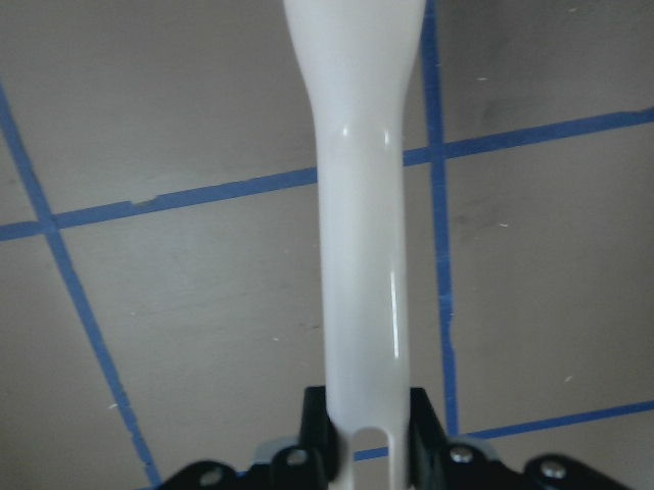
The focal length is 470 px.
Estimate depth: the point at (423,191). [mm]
around 300 millimetres

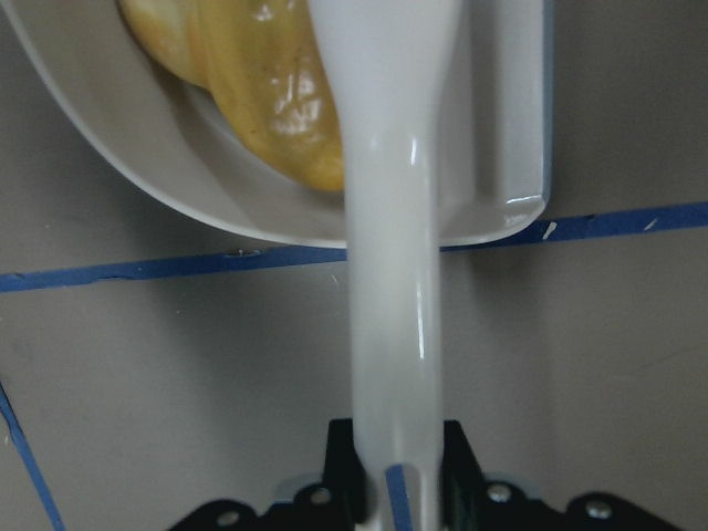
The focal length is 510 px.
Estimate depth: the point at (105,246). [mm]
around 257 millimetres

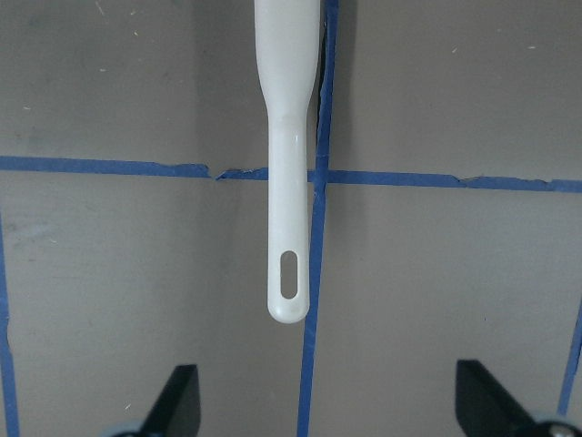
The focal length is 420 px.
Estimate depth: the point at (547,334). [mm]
around 362 millimetres

